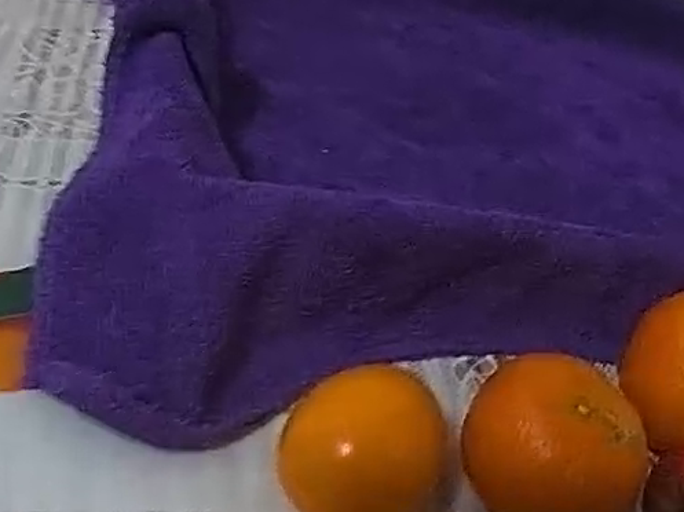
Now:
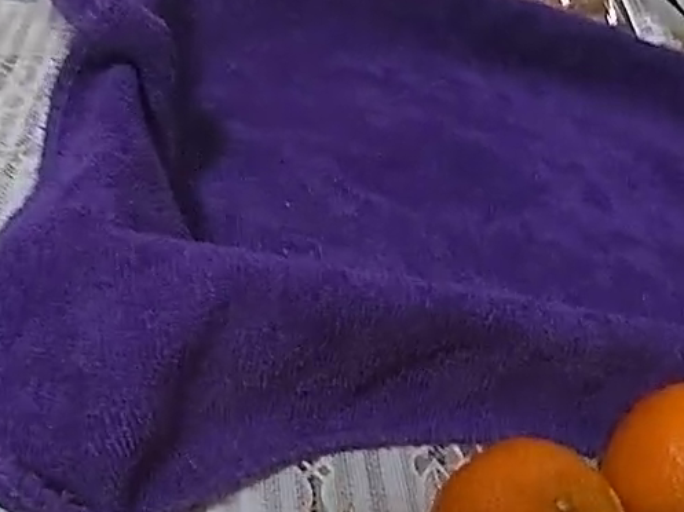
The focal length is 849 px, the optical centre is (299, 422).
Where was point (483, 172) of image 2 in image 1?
[500, 115]
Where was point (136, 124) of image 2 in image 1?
[188, 83]
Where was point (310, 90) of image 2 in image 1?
[335, 47]
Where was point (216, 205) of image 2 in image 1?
[262, 154]
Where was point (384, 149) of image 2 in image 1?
[407, 97]
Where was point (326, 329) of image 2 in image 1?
[372, 252]
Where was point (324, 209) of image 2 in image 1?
[357, 154]
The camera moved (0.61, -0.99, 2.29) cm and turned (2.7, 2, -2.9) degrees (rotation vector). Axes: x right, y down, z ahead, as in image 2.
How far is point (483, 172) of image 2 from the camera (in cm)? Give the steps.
Same point in image 1: (500, 115)
Lens distortion: too large to triangulate
Depth by eye ~ 26.9 cm
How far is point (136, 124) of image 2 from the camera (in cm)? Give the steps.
Same point in image 1: (188, 83)
Lens distortion: too large to triangulate
Depth by eye ~ 18.7 cm
